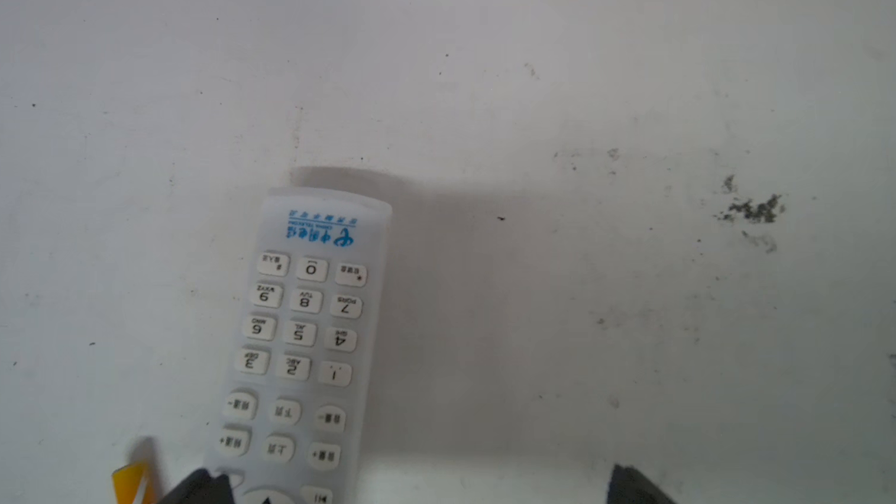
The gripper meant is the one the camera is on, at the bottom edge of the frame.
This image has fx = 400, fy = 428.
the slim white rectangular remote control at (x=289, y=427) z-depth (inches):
5.3
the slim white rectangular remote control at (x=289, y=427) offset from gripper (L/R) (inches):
1.6 to the left
